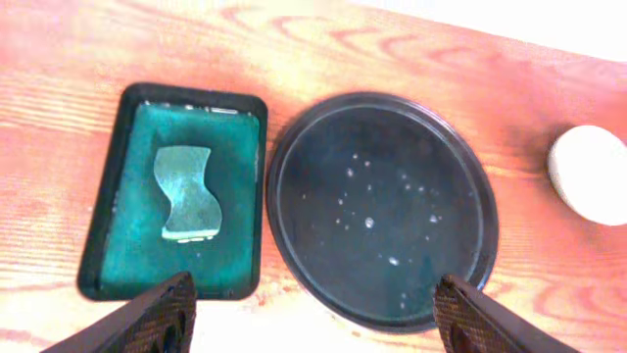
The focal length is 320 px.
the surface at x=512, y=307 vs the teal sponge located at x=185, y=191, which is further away The surface at x=512, y=307
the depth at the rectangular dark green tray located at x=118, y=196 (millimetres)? 389 millimetres
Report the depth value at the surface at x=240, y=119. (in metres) 0.465 metres
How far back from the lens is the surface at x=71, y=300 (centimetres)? 34.4 centimetres
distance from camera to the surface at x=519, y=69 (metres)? 0.670 metres
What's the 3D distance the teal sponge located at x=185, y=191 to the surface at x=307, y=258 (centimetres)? 17.5 centimetres
